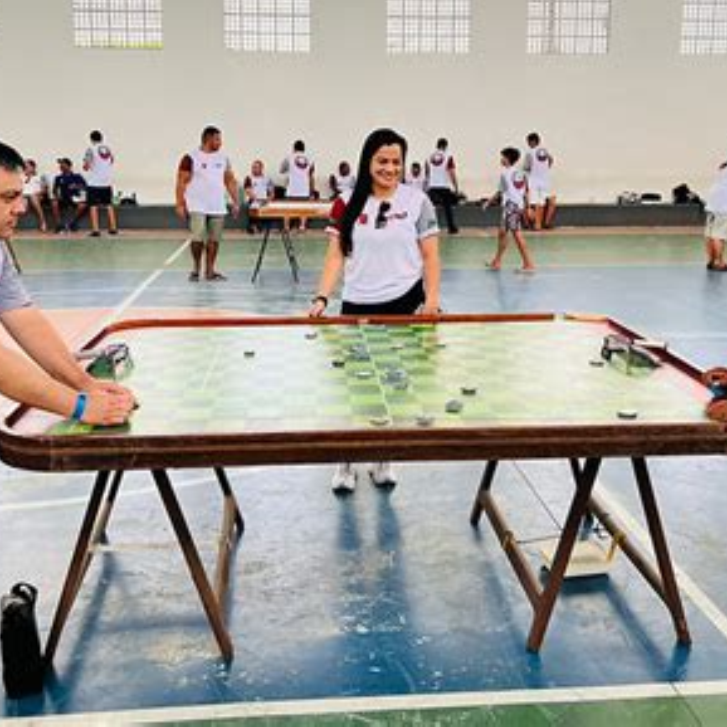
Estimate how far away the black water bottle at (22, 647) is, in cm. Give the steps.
Opposite edges: (15, 583), (26, 698)
Actual size ≈ 37.8 cm
Size in pixels = √((26 − 15)² + (698 − 583)²) = 116 px
Focal length ≈ 940 px
Depth = focal length × actual size ÷ size in pixels = 940 × 37.8 ÷ 116 = 306.3 cm
